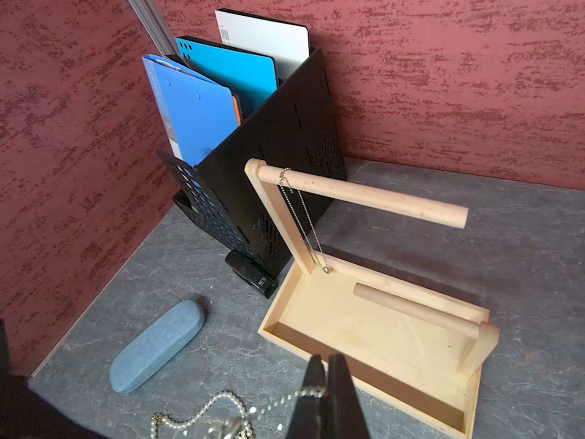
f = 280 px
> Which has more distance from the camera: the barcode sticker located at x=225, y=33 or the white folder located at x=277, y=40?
barcode sticker
